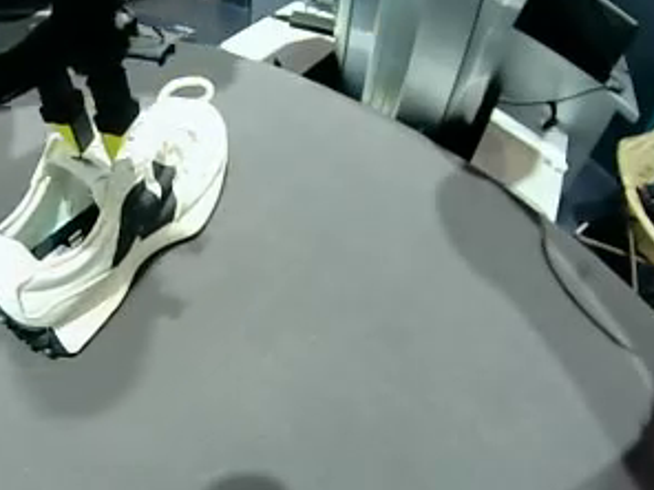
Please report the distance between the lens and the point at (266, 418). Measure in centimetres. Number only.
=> 33.1
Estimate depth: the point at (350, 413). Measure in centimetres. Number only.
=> 34.8
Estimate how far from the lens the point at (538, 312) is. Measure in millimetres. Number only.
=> 453
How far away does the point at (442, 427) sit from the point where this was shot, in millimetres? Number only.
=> 358
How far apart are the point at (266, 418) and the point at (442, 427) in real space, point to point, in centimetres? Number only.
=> 14.8
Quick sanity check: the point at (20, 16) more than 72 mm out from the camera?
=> Yes.
